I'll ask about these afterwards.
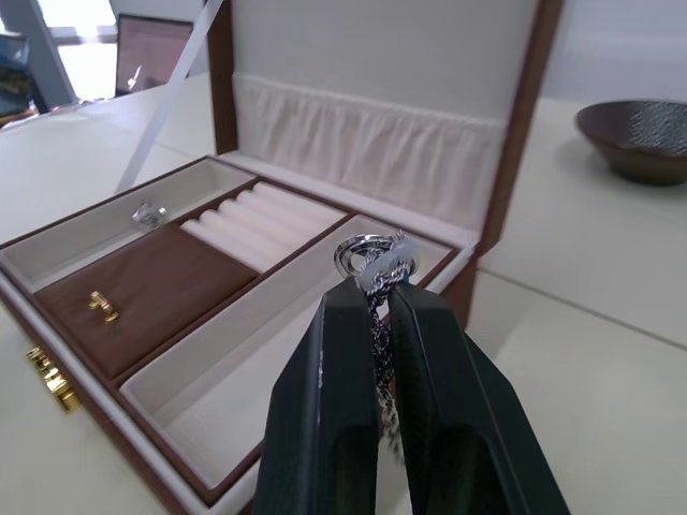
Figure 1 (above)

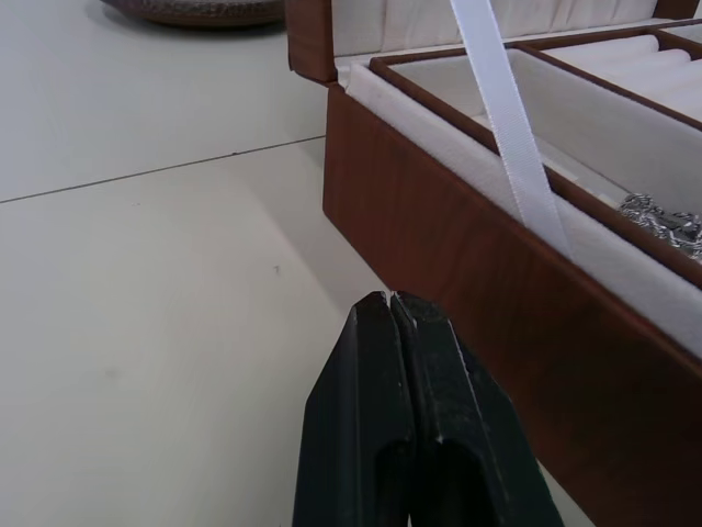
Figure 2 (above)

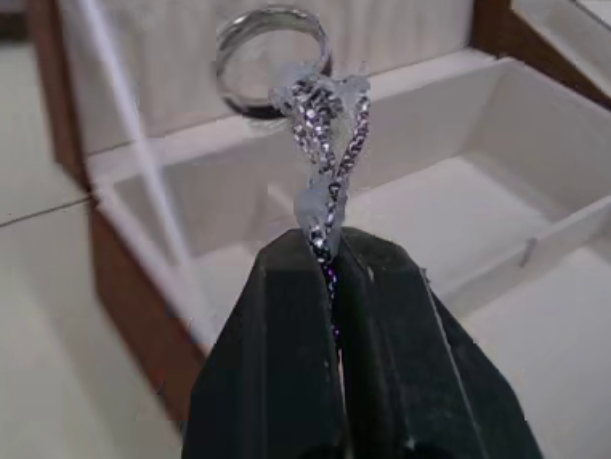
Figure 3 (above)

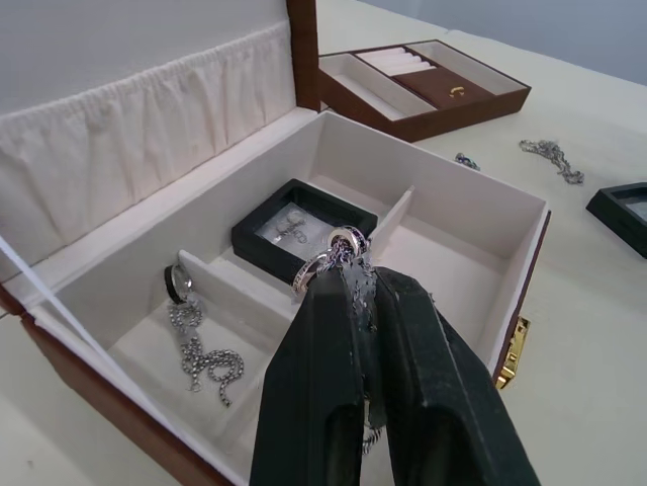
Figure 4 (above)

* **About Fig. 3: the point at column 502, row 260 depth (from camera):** 25.4 centimetres
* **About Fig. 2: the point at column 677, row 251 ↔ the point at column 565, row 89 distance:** 9.5 centimetres
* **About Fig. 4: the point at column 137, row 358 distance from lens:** 19.5 centimetres
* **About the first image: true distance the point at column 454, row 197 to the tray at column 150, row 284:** 16.9 centimetres
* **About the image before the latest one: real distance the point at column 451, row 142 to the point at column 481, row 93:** 2.9 centimetres
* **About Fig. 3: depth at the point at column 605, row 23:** 46.5 centimetres
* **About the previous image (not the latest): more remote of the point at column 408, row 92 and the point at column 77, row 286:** The point at column 408, row 92
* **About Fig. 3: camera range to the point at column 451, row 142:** 33.5 centimetres
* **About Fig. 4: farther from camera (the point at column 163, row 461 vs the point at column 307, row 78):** The point at column 307, row 78
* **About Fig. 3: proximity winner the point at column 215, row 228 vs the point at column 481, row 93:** The point at column 215, row 228
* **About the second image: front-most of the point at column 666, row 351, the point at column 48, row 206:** The point at column 666, row 351
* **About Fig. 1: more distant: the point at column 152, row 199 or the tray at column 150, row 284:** The point at column 152, row 199
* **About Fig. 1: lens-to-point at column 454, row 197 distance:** 24.2 centimetres
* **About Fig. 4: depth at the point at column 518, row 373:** 22.3 centimetres
